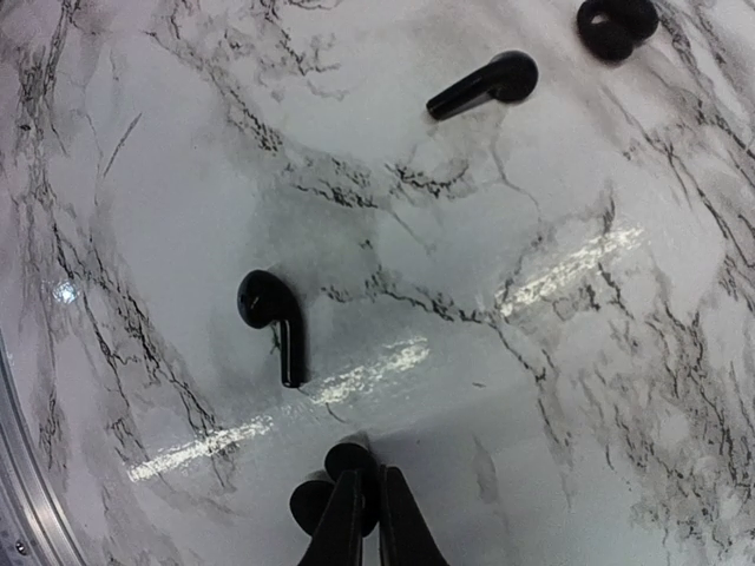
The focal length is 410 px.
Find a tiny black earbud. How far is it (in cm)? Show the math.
Position in the image: (266, 300)
Edges: (248, 273), (305, 367)
Span in pixels = √((305 − 248)² + (367 − 273)²) = 110 px
Actual span ≈ 3.0 cm
Depth = focal length × actual span ÷ span in pixels = 410 × 3.0 ÷ 110 = 11.2 cm
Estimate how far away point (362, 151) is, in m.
0.109
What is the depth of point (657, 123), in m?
0.090
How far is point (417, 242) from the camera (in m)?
0.105
